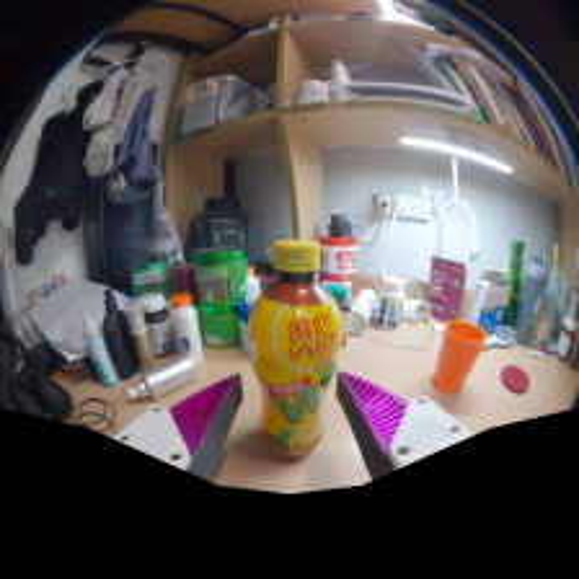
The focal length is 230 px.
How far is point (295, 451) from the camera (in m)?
0.172
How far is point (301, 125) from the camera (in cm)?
41.5
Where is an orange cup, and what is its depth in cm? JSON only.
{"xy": [463, 342], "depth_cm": 22.8}
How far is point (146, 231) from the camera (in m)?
0.455
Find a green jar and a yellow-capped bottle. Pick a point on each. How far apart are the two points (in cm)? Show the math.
Green jar: at (221, 321), depth ≈ 38.0 cm
Yellow-capped bottle: at (295, 329), depth ≈ 13.0 cm
Difference across the image ≈ 13.0 cm
Depth difference = 38.0 - 13.0 = 25.0 cm
Total distance = √(difference across the image² + depth difference²) = √(13.0² + 25.0²) = 28.2 cm
